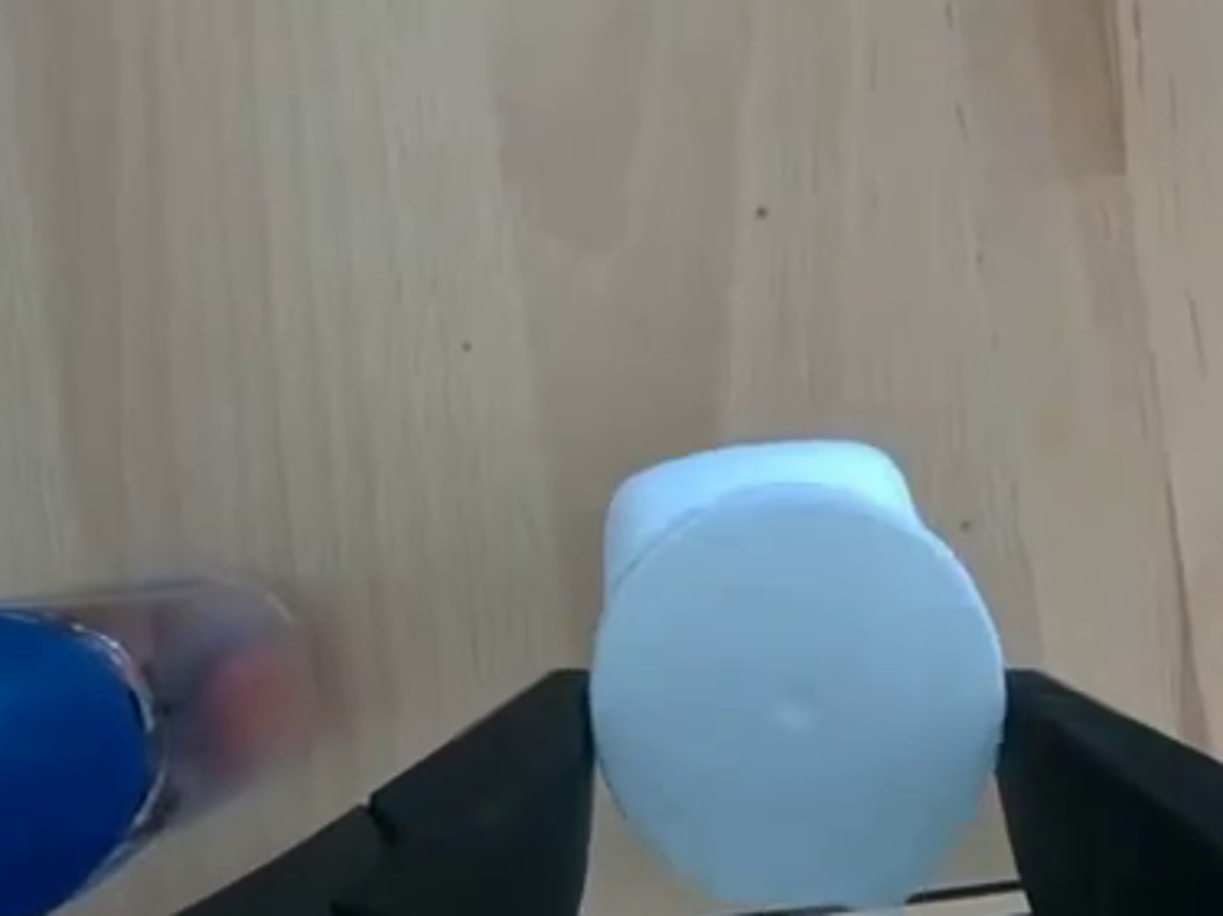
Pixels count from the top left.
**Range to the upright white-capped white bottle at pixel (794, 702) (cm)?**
Looks like 9.7 centimeters.

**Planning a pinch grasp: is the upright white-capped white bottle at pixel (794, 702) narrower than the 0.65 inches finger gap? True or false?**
False

